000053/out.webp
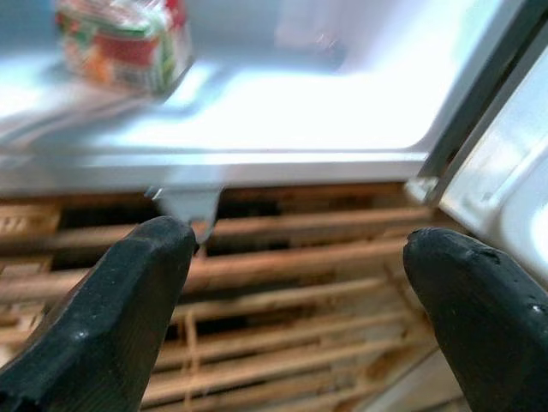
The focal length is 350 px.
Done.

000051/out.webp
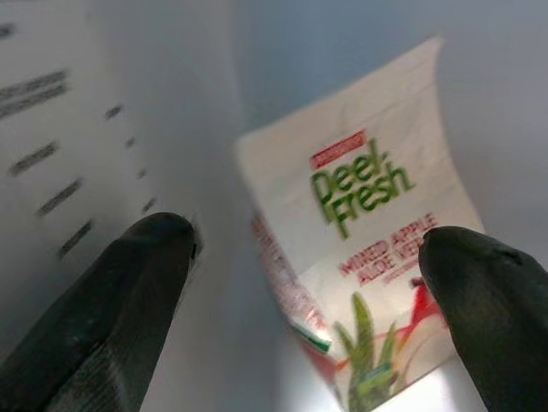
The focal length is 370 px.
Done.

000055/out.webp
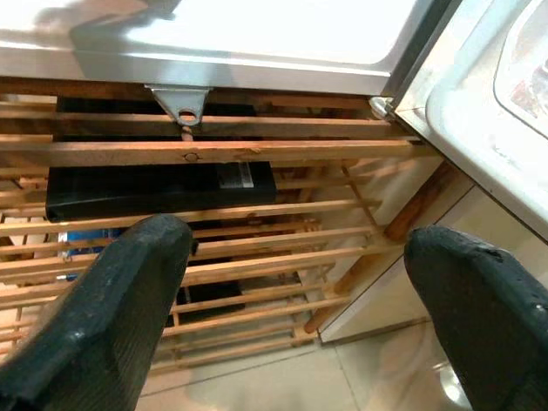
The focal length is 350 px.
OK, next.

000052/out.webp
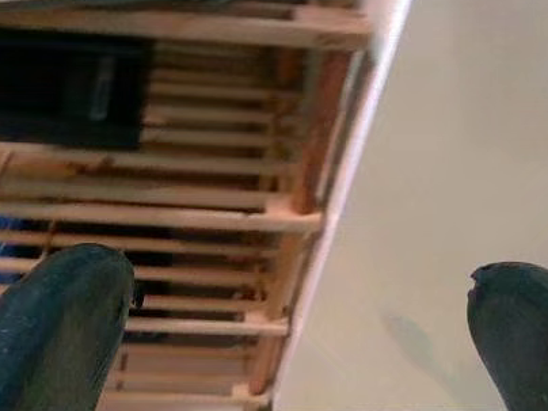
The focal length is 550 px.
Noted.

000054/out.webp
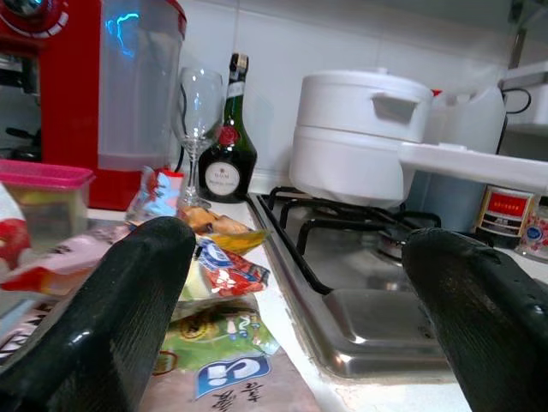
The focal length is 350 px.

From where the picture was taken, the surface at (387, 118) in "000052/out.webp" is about 41 cm away.
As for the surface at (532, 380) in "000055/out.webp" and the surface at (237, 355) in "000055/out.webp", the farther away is the surface at (237, 355) in "000055/out.webp".
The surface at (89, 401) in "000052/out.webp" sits 8 cm from the camera.
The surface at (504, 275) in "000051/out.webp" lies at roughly 7 cm from the camera.
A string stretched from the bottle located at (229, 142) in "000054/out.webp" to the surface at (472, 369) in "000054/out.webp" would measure 52 cm.
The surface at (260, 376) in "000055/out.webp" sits 80 cm from the camera.
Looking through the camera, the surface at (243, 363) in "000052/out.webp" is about 87 cm away.
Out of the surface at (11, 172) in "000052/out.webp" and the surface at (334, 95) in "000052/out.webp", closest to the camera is the surface at (334, 95) in "000052/out.webp".
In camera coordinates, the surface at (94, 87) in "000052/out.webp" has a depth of 55 cm.
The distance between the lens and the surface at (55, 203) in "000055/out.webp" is 35 cm.
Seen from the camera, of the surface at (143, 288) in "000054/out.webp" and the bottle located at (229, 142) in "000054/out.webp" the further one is the bottle located at (229, 142) in "000054/out.webp".
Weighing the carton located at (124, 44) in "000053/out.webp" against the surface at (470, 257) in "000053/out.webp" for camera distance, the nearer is the surface at (470, 257) in "000053/out.webp".
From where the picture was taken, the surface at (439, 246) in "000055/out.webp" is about 9 cm away.
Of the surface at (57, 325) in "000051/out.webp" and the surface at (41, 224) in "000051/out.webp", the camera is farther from the surface at (41, 224) in "000051/out.webp".
